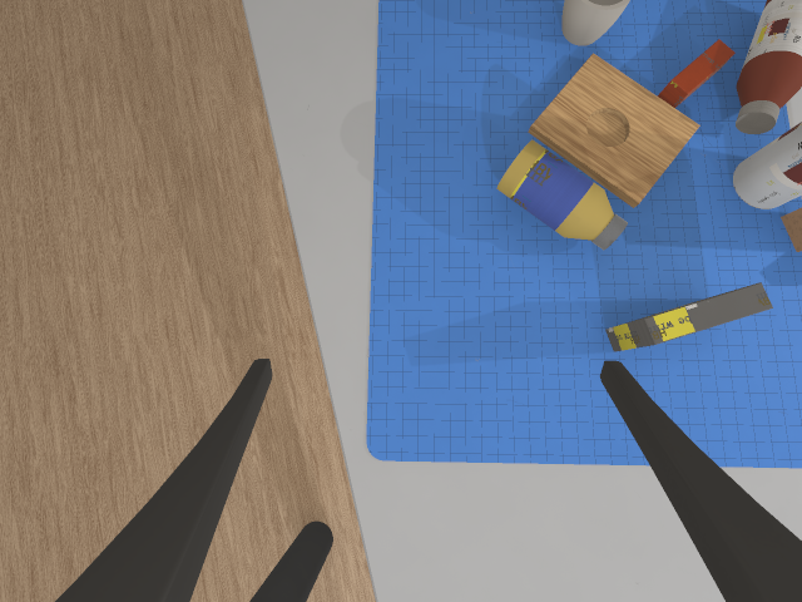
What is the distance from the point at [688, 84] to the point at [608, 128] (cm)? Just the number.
7.7

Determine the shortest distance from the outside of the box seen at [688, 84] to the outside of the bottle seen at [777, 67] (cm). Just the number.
1.3

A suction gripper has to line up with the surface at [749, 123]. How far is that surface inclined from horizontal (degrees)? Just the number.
90

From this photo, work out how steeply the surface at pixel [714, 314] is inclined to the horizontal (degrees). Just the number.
0

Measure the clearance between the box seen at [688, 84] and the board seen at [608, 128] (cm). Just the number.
0.6

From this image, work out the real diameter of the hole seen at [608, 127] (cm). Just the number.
4.1

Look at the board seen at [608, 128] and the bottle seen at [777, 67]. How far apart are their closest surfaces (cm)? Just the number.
2.9

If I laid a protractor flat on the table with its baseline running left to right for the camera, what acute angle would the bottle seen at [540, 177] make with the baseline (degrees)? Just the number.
39

